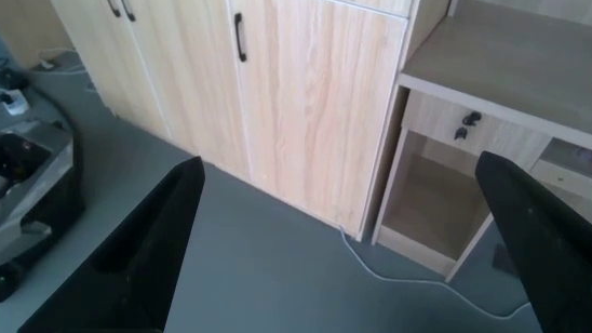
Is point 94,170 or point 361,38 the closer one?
point 361,38

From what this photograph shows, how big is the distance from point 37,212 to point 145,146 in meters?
0.47

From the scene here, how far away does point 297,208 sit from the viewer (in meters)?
1.30

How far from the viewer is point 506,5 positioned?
3.103ft

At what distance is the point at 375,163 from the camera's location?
0.94 meters

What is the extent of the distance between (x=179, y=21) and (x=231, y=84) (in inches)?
8.36

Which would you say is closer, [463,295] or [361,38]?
[361,38]

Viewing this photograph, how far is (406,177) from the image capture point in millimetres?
1164

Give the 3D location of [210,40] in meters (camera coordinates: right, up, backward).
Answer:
(-0.230, 0.336, -0.968)

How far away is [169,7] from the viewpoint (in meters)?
0.97

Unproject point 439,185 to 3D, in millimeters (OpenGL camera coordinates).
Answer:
(506, -68, -1236)

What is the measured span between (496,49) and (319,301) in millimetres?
836

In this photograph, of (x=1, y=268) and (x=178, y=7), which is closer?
(x=178, y=7)

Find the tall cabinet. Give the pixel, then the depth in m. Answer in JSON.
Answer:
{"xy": [318, 78], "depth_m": 0.860}

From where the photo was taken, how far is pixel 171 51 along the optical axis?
1079 millimetres

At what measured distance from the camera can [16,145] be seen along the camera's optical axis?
3.911 ft

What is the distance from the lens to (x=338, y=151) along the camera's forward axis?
97.5 centimetres

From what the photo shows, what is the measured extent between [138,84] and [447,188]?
115.5 centimetres
